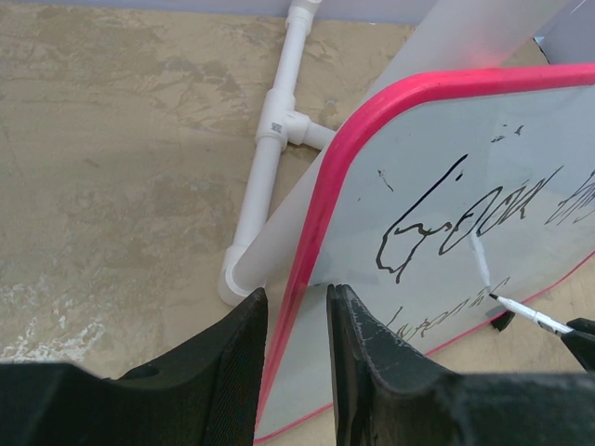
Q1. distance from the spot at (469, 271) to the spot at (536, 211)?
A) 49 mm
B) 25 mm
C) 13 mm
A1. A

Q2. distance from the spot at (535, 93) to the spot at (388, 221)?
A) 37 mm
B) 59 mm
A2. B

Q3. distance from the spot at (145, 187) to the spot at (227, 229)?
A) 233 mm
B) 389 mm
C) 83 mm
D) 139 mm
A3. C

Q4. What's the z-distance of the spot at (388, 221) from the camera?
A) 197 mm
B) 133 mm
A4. B

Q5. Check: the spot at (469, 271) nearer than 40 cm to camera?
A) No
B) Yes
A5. B

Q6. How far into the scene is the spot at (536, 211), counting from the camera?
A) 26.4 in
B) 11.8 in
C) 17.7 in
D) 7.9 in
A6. D

